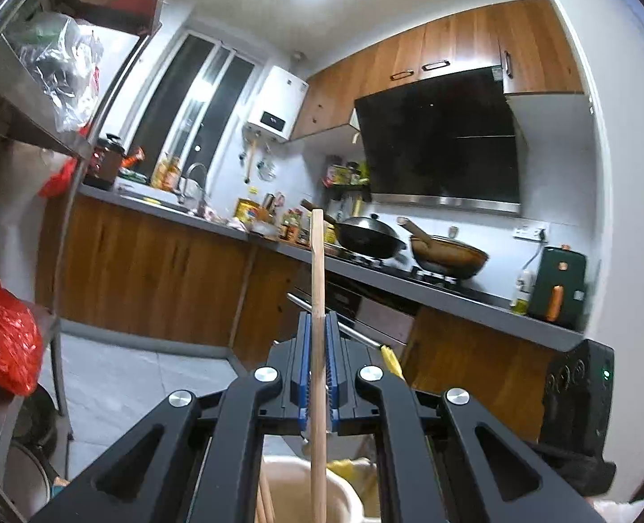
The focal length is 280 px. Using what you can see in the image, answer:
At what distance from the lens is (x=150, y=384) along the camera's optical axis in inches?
39.61

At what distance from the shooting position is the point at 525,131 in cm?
83.7

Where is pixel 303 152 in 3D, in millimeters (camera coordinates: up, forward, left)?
(800, 1915, 134)

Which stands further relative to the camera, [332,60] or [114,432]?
[332,60]

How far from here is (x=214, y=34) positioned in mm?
1560

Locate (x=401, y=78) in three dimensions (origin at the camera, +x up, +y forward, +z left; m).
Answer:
(0.924, 1.135, -0.410)

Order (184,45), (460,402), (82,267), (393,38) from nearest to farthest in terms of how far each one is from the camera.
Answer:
(460,402) < (82,267) < (393,38) < (184,45)

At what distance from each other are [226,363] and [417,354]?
1.24m

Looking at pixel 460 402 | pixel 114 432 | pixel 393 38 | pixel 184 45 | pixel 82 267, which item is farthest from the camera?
pixel 184 45

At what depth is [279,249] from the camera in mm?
1257

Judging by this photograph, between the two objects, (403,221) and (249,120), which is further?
(249,120)

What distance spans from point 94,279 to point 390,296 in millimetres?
1347

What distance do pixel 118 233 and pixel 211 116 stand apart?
125.4 cm

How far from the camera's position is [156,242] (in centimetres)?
120.0

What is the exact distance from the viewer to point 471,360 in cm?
53.8

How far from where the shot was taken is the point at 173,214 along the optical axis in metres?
1.21

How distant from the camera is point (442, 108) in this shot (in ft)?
3.32

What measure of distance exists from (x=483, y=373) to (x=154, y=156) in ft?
7.14

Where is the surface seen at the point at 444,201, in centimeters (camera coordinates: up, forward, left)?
(28.8, 123.2, -60.2)

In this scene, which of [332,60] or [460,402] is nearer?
[460,402]

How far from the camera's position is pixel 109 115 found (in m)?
1.15

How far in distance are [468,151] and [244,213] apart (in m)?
1.45

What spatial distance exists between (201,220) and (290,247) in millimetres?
510
